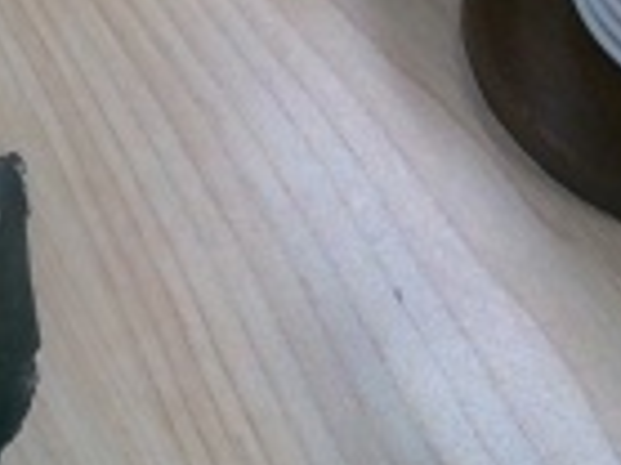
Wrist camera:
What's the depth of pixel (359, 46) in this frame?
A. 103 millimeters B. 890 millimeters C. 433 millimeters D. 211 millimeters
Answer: D. 211 millimeters
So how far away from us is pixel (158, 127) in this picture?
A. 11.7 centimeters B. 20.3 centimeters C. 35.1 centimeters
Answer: B. 20.3 centimeters
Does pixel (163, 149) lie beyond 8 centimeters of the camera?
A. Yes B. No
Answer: A. Yes
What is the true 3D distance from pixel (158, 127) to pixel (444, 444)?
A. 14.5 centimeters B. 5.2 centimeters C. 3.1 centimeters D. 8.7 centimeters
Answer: D. 8.7 centimeters
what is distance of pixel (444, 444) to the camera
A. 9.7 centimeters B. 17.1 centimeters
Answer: B. 17.1 centimeters
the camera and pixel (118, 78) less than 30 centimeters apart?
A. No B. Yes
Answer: B. Yes
